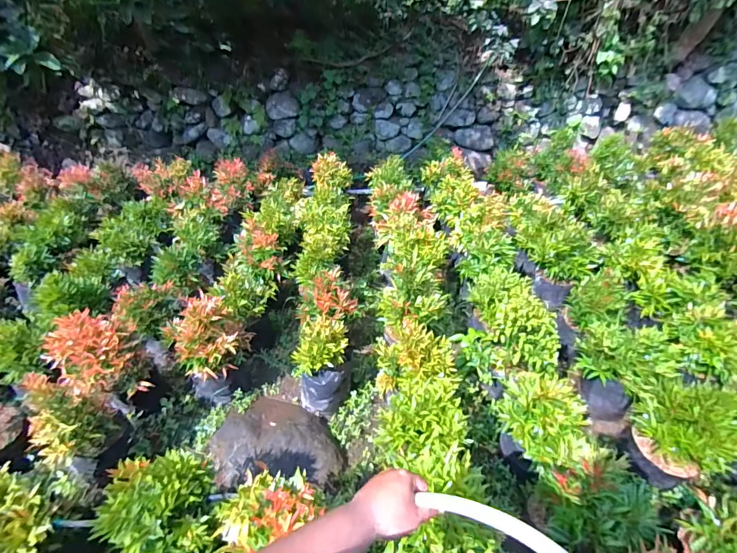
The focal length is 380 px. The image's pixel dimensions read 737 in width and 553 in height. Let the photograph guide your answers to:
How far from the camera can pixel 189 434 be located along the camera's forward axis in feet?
5.401

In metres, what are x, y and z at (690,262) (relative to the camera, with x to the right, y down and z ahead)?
(1.760, -0.077, 2.089)

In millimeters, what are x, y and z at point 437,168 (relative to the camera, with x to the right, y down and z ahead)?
(478, -743, 2635)

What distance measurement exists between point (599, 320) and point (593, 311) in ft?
0.147

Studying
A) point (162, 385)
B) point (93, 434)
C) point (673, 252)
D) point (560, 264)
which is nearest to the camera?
point (93, 434)

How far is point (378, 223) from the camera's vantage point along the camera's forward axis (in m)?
2.402

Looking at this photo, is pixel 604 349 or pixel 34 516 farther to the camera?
pixel 604 349

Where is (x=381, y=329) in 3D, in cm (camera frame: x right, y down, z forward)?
(6.8, 28.8, 207.3)

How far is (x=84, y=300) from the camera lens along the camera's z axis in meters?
1.868

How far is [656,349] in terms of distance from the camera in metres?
1.475

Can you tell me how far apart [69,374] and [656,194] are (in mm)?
3116

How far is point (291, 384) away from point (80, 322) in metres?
0.890

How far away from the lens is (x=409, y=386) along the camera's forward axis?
4.321 feet

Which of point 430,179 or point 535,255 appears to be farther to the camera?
point 430,179

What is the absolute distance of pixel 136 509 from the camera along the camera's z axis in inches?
39.74

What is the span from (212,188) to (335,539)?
2349mm

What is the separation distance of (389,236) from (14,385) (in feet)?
6.260

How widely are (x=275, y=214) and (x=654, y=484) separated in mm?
2079

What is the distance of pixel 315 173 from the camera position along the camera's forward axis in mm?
2607

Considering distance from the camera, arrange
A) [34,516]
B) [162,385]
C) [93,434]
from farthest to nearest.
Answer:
[162,385], [93,434], [34,516]

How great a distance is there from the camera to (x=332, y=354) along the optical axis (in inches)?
61.19

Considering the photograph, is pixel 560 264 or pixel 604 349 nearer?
pixel 604 349

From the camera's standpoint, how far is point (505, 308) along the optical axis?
137.6 centimetres
